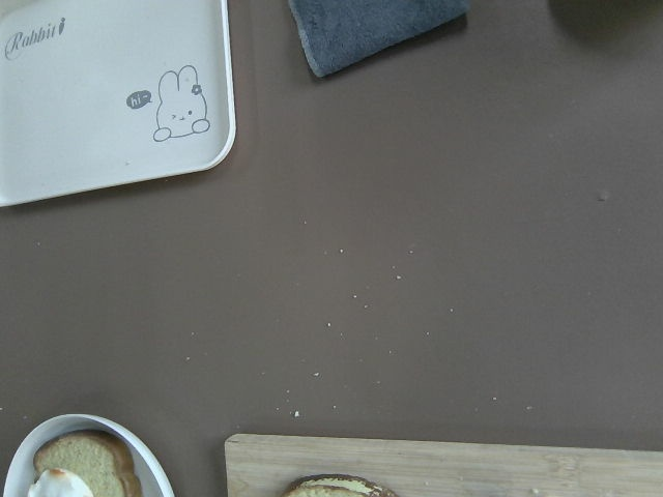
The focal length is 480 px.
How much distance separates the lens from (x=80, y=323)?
459 millimetres

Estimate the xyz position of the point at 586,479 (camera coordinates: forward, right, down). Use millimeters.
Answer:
(293, 156, 143)

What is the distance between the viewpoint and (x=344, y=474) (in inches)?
13.61

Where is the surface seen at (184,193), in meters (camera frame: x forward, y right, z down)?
(0.422, -0.130, -0.048)

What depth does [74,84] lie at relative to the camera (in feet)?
1.540

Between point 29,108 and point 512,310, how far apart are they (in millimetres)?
499

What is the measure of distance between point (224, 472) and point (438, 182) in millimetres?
291

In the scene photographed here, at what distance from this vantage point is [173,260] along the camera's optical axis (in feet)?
1.390

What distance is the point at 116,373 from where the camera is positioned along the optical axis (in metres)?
0.440

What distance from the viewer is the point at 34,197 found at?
0.470m

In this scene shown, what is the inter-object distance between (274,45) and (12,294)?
0.367m

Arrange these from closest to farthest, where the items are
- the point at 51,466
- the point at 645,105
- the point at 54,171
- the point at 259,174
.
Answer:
the point at 645,105 → the point at 259,174 → the point at 51,466 → the point at 54,171

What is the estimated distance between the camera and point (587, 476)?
0.293 metres

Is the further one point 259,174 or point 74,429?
point 74,429

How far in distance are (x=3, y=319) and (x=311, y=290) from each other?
0.348 m

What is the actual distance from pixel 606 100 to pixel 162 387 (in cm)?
41.0

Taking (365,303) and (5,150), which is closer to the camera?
(365,303)

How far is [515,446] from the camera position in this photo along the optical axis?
0.313 m

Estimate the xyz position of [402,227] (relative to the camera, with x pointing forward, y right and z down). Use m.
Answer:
(0.354, 0.051, -0.015)

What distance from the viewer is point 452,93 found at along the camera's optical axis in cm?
34.5

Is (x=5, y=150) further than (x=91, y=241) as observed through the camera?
Yes

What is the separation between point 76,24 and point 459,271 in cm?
43.8

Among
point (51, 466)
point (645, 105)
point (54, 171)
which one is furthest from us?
point (54, 171)
